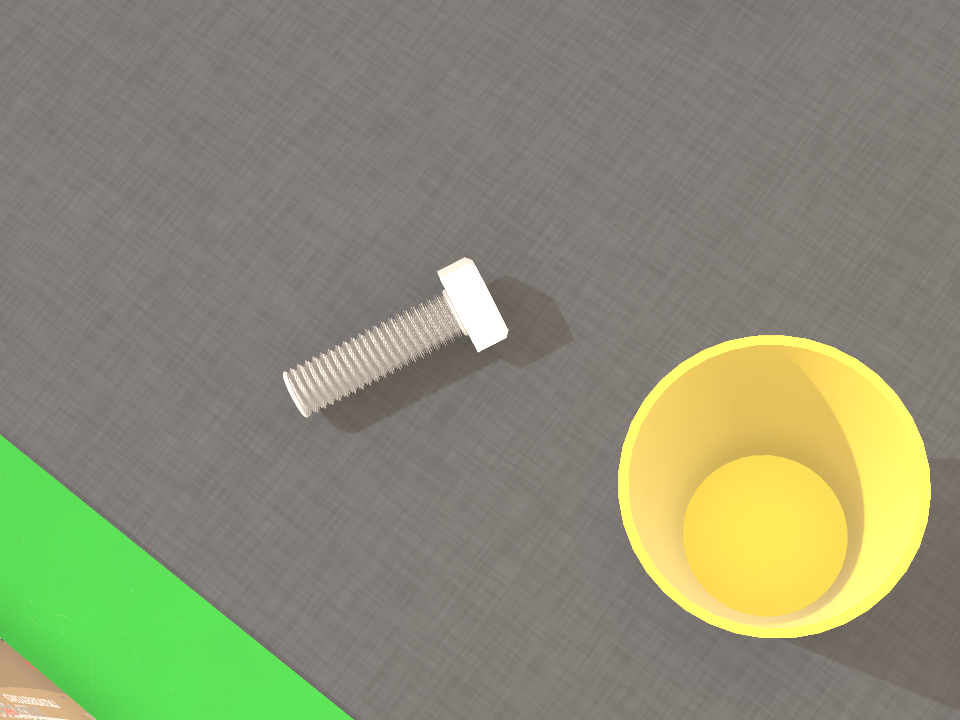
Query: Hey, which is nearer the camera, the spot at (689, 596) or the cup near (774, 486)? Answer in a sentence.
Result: Pretty sure it's the spot at (689, 596).
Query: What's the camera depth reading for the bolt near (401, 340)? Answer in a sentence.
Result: I'd estimate 59.2 centimeters.
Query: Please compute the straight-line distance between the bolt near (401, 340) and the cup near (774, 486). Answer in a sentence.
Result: It comes to 14.6 centimeters.
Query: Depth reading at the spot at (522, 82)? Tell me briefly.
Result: Close to 63.7 centimeters.
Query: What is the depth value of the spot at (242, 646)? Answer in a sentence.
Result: The camera is 124.1 centimeters from the spot at (242, 646).
